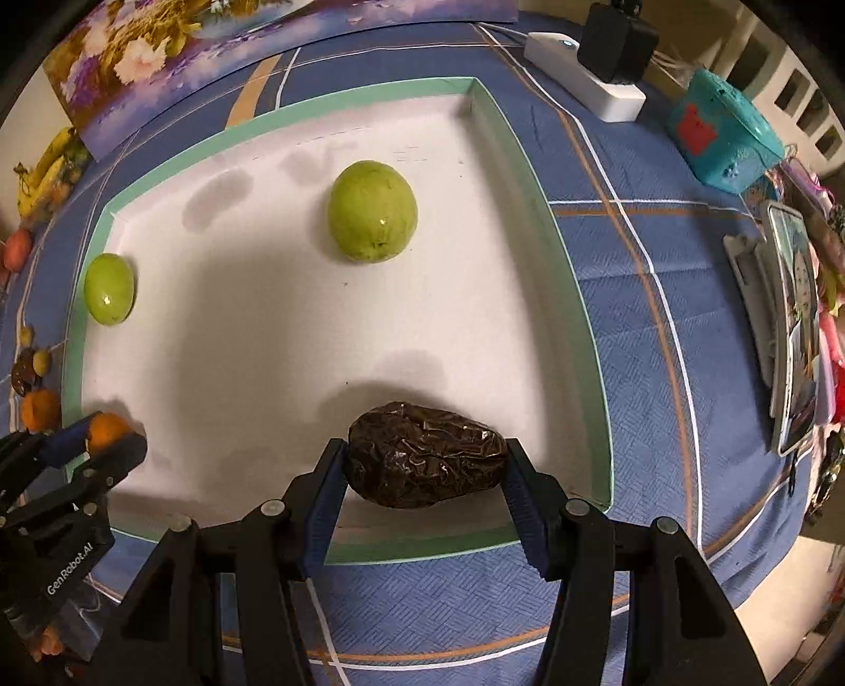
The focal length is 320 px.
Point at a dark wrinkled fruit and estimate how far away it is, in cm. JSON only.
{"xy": [425, 455], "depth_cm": 10.1}
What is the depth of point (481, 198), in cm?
15.0
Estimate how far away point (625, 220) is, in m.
0.15
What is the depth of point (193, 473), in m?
0.13
